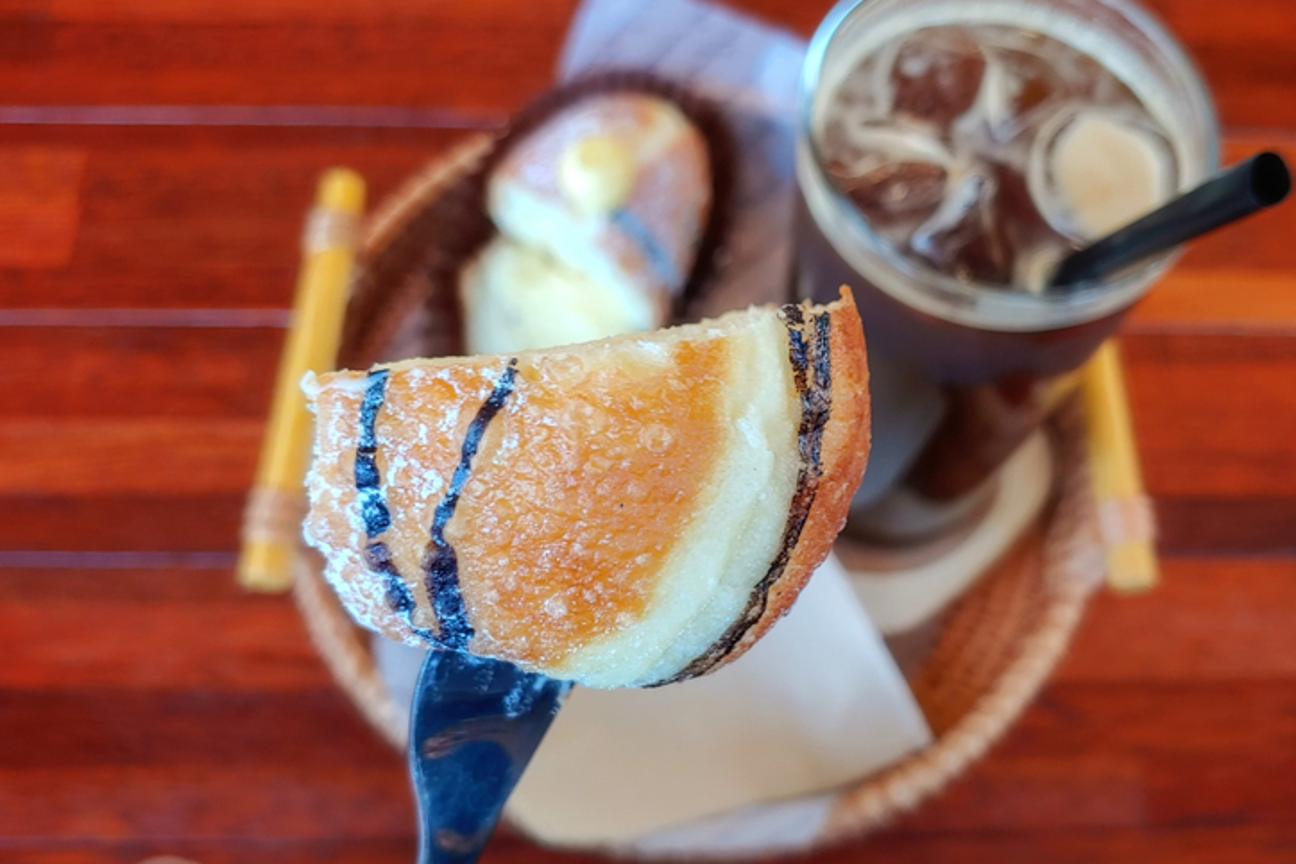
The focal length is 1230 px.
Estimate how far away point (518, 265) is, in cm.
35.1
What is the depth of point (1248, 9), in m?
0.439
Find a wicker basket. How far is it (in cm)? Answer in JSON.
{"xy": [938, 673], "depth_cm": 33.2}
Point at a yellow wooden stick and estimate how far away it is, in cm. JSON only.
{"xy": [296, 362], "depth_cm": 30.8}
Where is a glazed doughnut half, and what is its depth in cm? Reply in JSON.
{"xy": [595, 494], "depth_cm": 17.9}
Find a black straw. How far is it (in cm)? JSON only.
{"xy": [1182, 219], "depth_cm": 21.2}
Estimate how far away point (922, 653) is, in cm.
33.7
